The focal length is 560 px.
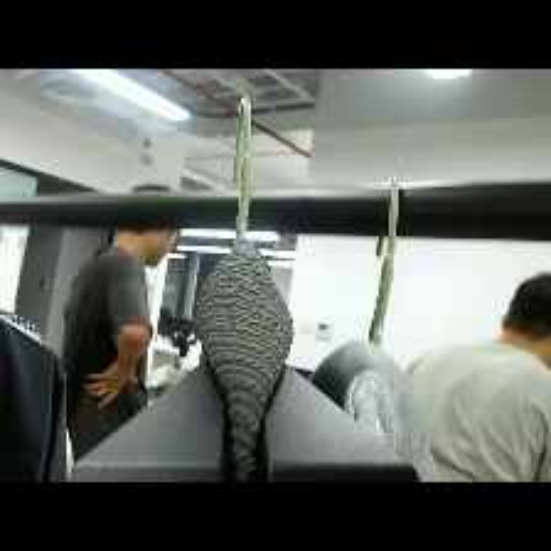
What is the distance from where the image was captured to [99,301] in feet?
4.437

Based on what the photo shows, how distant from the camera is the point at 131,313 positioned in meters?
1.286
